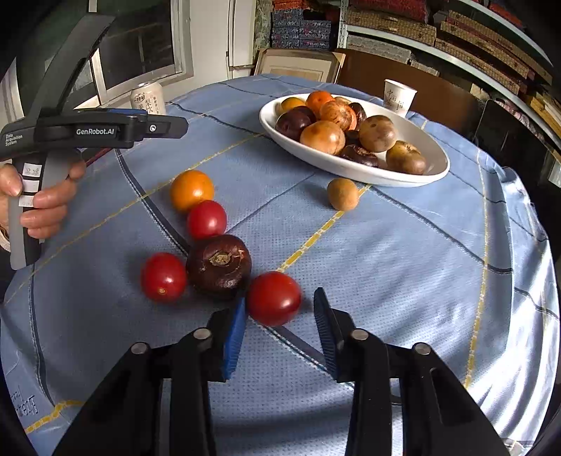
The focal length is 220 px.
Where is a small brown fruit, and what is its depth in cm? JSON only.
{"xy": [343, 194], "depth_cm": 16.5}
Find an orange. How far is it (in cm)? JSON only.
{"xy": [192, 189], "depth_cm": 15.0}
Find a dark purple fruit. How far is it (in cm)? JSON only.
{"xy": [219, 267], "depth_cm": 12.2}
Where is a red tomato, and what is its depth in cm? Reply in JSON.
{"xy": [163, 277], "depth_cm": 10.7}
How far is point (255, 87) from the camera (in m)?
0.45
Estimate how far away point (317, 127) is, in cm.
18.3
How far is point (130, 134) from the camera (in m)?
0.09
